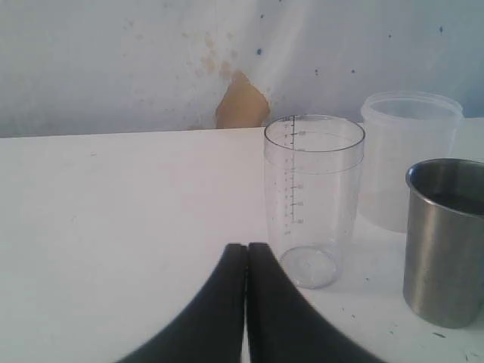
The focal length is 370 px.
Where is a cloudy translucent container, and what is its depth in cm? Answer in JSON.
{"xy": [408, 155], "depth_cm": 37.2}
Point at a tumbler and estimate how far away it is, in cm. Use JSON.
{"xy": [446, 240], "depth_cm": 27.0}
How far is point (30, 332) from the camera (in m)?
0.309
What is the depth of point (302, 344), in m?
0.065
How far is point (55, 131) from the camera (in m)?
0.731
